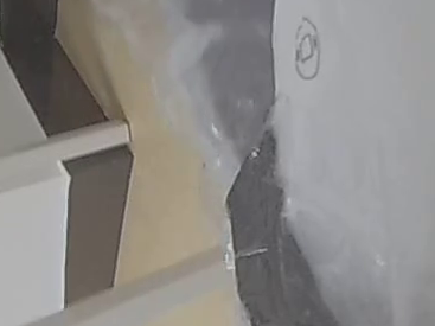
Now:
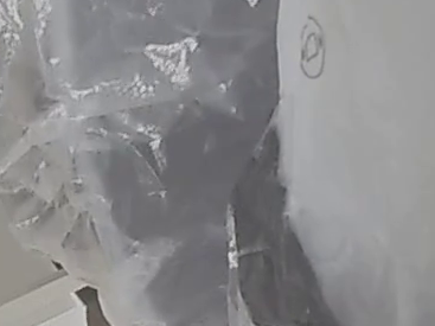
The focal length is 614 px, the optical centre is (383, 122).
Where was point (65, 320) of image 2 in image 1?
[50, 188]
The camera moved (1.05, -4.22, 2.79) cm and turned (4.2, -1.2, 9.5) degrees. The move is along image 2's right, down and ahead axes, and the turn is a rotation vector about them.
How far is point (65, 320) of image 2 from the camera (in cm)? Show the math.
In image 1: (50, 188)
Lens distortion: too large to triangulate
Depth ≈ 70.6 cm
